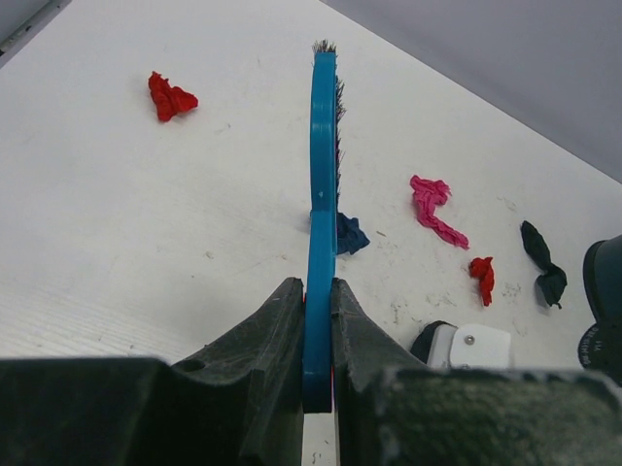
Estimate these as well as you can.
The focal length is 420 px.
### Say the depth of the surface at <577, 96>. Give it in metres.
Depth: 0.684 m.

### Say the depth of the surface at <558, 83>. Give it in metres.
Depth: 0.675 m.

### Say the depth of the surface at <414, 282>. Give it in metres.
Depth: 0.461 m.

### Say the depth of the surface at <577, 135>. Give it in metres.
Depth: 0.741 m.

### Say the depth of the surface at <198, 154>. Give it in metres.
Depth: 0.423 m.

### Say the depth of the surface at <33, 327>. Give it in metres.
Depth: 0.305 m.

